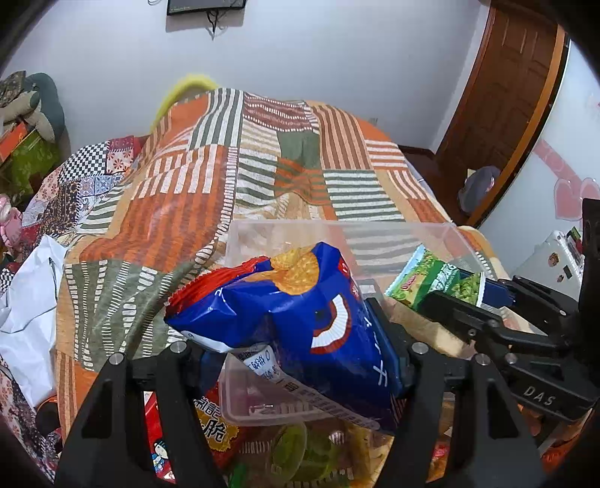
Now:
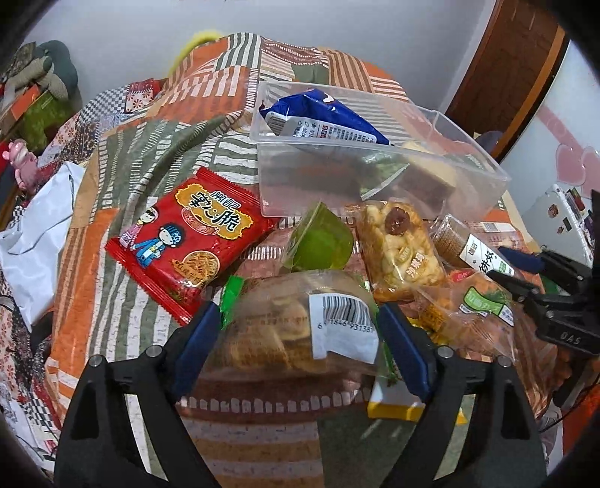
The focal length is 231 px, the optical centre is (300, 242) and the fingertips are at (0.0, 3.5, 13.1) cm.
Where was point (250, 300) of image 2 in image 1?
out of view
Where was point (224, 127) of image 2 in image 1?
[194, 270]
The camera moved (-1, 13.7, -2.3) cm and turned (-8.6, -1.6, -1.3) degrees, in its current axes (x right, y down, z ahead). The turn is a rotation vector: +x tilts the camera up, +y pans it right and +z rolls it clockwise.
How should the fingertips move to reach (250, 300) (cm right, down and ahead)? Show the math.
Same point in image 1: out of view, so can't triangulate
Depth by eye ≈ 11.1 cm
Right of the camera = (x - centre x) × depth / focal length = (250 - 300) × 11.1 / 231 = -2.4 cm
Down from the camera = (y - centre y) × depth / focal length = (300 - 242) × 11.1 / 231 = 2.8 cm
Offset = (right, down, depth) - fingertips = (-2.4, 2.8, 11.1) - (0.0, 3.5, 13.1) = (-2.4, -0.7, -2.0) cm
Between the fingers? maybe
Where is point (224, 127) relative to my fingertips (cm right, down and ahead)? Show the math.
Same point in image 1: (194, 270)
Lens distortion: too large to triangulate
Depth by eye ≈ 24.8 cm
Right of the camera ≈ -9.4 cm
Down from the camera ≈ -14.2 cm
Offset = (right, down, depth) - fingertips = (-9.4, -14.2, 24.8) - (0.0, 3.5, 13.1) = (-9.4, -17.7, 11.7) cm
Between the fingers? no
